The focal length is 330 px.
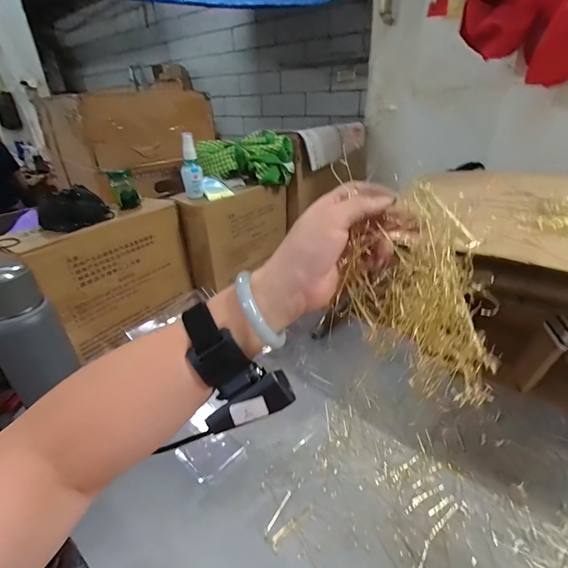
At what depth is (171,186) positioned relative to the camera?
2.807 ft

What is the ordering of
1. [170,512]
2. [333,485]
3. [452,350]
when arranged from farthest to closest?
[333,485]
[170,512]
[452,350]

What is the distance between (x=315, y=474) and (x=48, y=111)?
105.6 cm

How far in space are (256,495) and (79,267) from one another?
438 millimetres

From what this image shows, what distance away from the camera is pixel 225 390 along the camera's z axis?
259 mm

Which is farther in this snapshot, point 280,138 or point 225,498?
point 280,138

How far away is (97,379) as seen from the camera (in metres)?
0.221

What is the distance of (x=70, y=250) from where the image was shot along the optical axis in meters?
0.517

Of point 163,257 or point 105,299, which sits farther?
point 163,257

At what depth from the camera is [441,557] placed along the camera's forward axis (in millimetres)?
362

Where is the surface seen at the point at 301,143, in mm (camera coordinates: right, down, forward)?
(42, -333, 782)

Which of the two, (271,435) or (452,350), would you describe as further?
(271,435)

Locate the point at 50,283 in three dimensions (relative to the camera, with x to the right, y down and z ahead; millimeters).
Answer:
(-361, 0, 510)

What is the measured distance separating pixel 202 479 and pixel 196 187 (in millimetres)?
518

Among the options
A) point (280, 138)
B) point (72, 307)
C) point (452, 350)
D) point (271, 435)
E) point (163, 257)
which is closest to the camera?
point (452, 350)

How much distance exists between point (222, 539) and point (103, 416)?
0.881 ft

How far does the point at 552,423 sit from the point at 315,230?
524 mm

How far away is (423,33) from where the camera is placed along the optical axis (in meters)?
0.829

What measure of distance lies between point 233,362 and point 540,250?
0.392 meters

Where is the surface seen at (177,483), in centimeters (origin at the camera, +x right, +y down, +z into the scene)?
(-13.4, 25.2, 41.7)

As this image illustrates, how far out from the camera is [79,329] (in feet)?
1.826

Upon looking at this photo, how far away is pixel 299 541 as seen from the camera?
379 millimetres

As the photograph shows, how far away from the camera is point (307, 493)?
42.6cm
